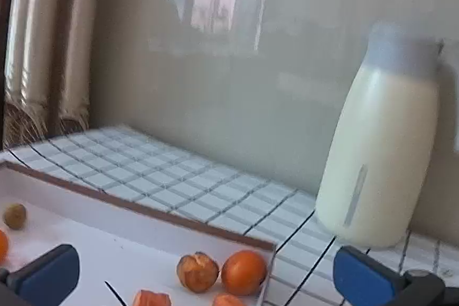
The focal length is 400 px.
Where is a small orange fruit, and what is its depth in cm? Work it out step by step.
Position in the image: (244, 270)
Endpoints: (226, 261), (260, 284)
Apparent span = √((260 - 226)² + (284 - 261)²) = 41 px
Physical span ≈ 3.7 cm
Distance = focal length × physical span / apparent span = 400 × 3.7 / 41 = 36.1 cm
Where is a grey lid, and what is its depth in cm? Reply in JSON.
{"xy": [394, 50], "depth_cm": 41.3}
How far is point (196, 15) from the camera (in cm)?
67.9
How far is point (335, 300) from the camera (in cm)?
36.6
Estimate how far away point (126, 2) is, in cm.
76.0
